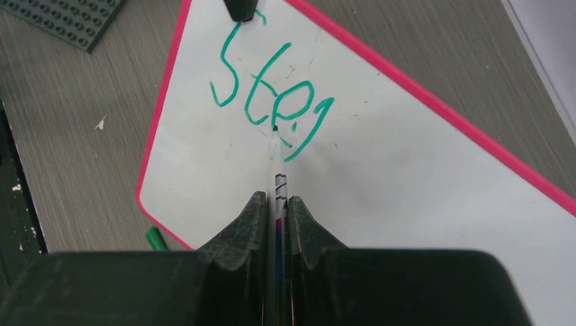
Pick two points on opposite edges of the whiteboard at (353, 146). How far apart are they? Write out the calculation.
Real size: about 27.5 cm
Edges: (158, 104), (563, 193)
Size in pixels = sqrt((563 - 158)^2 + (193 - 104)^2) = 415 px
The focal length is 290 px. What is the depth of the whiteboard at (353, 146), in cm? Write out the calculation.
Distance from the camera = focal length * real size / size in pixels = 290 * 27.5 / 415 = 19.2 cm
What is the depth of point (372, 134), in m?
0.184
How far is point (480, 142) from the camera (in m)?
0.161
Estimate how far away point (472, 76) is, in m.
0.425
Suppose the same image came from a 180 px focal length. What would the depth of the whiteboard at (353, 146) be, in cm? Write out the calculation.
Distance from the camera = focal length * real size / size in pixels = 180 * 27.5 / 415 = 11.9 cm
